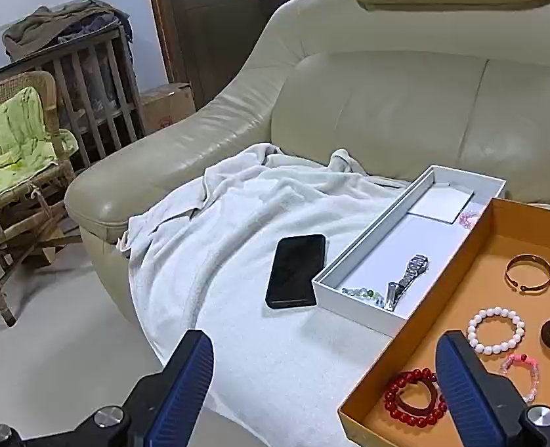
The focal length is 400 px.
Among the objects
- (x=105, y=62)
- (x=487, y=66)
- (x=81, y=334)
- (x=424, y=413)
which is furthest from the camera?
(x=105, y=62)

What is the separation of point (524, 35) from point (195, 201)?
28.83 inches

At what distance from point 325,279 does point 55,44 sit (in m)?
1.93

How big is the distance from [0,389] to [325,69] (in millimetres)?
1315

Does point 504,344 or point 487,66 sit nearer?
point 504,344

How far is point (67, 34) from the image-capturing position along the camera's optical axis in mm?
1690

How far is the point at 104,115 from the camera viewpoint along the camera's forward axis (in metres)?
1.87

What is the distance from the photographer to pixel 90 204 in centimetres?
80.4

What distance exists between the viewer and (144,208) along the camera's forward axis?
0.79 metres

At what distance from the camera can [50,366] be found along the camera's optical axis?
1042 millimetres

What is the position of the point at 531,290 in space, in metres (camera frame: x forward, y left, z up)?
(0.403, -0.302, -0.079)

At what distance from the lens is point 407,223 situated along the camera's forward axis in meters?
0.59

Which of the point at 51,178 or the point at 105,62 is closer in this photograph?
the point at 51,178

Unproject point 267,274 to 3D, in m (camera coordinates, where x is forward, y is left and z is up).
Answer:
(0.563, 0.011, -0.070)

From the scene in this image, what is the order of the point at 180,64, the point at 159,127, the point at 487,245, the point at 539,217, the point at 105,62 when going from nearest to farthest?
the point at 539,217 < the point at 487,245 < the point at 105,62 < the point at 159,127 < the point at 180,64

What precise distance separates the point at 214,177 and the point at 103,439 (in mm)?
776

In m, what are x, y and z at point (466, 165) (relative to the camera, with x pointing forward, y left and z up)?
(0.634, -0.326, 0.102)

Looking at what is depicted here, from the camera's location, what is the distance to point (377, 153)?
2.477ft

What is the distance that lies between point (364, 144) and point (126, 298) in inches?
21.62

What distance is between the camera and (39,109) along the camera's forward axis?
1.32 metres

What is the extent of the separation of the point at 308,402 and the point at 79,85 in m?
1.86

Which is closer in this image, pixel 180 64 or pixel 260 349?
pixel 260 349

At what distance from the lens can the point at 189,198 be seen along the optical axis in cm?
75.9
